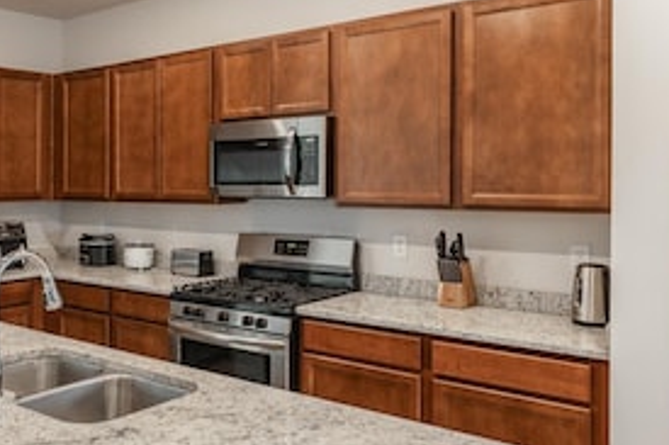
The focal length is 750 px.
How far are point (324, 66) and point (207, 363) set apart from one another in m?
1.61

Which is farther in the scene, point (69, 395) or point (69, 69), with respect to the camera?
point (69, 69)

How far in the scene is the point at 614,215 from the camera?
272 cm

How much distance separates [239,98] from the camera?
412cm

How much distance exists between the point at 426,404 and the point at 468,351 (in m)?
0.29

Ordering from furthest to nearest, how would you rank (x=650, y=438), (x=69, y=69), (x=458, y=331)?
(x=69, y=69) > (x=458, y=331) > (x=650, y=438)

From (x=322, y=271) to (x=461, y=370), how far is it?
125 cm

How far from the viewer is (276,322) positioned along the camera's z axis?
3.48 metres

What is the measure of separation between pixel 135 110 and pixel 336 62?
4.84 feet

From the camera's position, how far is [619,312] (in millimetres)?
2705

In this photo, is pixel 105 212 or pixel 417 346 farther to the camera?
pixel 105 212

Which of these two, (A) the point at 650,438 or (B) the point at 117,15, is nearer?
(A) the point at 650,438

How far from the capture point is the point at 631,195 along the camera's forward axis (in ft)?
8.77

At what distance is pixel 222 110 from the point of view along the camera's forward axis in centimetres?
418

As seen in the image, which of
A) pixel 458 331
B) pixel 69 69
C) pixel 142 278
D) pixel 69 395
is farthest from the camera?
pixel 69 69

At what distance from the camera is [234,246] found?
459 cm

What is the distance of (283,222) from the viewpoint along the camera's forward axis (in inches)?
173

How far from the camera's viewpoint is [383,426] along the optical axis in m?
1.88

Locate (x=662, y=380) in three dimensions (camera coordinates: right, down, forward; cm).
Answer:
(102, 51, 262)

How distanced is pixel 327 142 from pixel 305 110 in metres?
0.23

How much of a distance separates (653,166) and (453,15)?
3.91 ft

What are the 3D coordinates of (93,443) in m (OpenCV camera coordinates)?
(-0.54, 0.50, 1.60)

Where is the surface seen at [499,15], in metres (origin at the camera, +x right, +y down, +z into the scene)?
(0.65, -0.85, 3.31)
